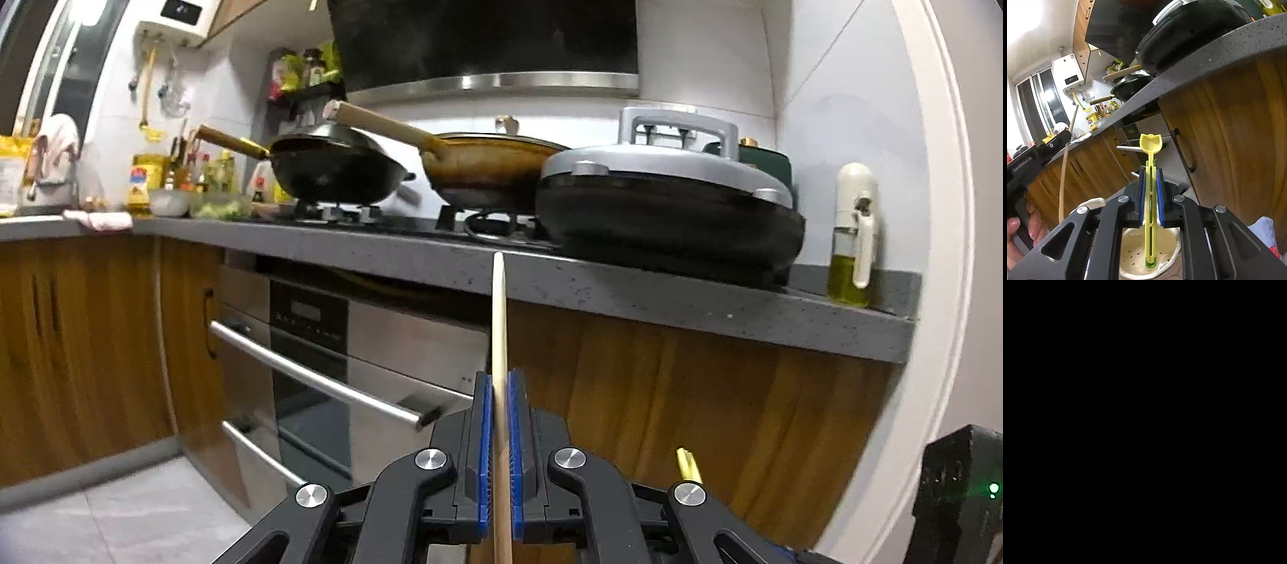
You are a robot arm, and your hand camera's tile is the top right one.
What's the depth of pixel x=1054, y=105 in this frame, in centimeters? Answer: It's roughly 161.8 cm from the lens.
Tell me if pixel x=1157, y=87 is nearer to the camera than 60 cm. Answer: yes
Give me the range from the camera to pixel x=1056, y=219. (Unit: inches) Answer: The camera is 39.4 in from pixel x=1056, y=219.
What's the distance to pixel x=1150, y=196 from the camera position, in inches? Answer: About 4.1 in.
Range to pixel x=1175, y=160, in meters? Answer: Roughly 0.444 m.
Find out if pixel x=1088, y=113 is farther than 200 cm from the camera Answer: no
